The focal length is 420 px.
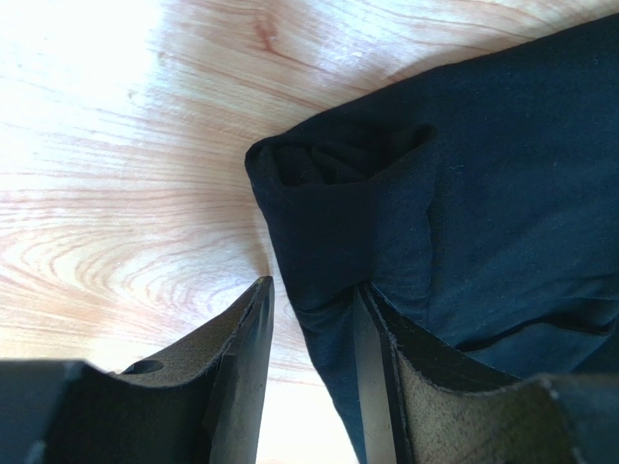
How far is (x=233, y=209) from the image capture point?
0.135 meters

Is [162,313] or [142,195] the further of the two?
[162,313]

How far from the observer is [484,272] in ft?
0.529

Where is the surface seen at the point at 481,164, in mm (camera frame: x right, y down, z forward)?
(57, -22, 137)

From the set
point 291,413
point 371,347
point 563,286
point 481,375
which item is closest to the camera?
point 481,375

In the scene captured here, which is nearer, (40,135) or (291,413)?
(40,135)

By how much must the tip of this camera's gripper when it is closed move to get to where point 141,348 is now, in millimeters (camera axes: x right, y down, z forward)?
(-68, 26, 17)

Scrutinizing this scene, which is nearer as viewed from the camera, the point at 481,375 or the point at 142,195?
the point at 481,375

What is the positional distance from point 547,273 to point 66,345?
0.626 ft

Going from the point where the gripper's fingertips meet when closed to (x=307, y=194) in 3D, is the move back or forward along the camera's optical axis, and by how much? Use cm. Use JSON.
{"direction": "back", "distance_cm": 3.0}

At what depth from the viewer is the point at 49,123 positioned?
109 mm

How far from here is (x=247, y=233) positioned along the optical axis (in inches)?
5.57

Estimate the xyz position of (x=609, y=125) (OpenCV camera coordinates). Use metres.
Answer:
(0.098, -0.035, 0.134)

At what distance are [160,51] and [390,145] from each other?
2.64 inches

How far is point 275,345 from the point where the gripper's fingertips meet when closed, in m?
0.044

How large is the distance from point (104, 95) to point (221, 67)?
0.031 m

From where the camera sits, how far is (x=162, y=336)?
16.4cm

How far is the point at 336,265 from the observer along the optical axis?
0.451 feet

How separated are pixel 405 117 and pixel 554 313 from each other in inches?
4.96

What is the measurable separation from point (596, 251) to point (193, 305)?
0.160 m

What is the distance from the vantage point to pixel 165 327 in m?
0.161

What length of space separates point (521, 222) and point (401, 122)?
6.4 centimetres

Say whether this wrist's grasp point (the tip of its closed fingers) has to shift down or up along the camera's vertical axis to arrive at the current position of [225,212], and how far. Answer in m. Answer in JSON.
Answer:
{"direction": "up", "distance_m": 0.026}

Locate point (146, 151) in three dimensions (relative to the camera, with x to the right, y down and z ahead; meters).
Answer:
(-0.046, -0.023, 0.118)

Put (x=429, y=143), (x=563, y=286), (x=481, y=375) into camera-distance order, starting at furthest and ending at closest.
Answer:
(x=563, y=286), (x=429, y=143), (x=481, y=375)

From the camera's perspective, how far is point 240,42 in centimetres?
10.6

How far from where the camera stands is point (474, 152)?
13.4cm
